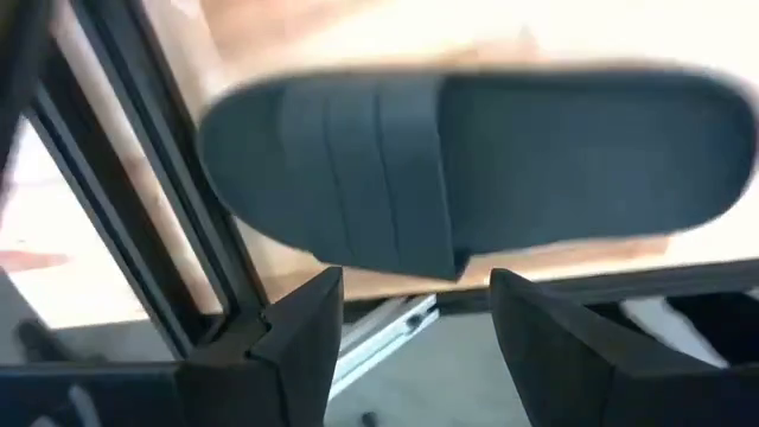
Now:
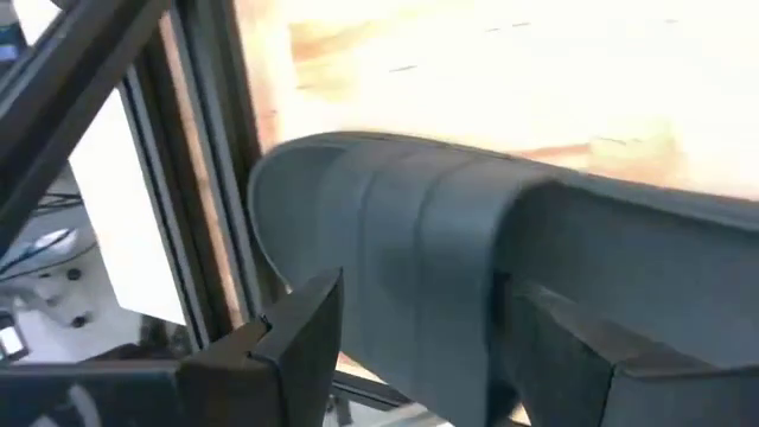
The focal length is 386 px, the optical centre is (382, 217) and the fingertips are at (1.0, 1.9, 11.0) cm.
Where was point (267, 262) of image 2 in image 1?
[230, 220]
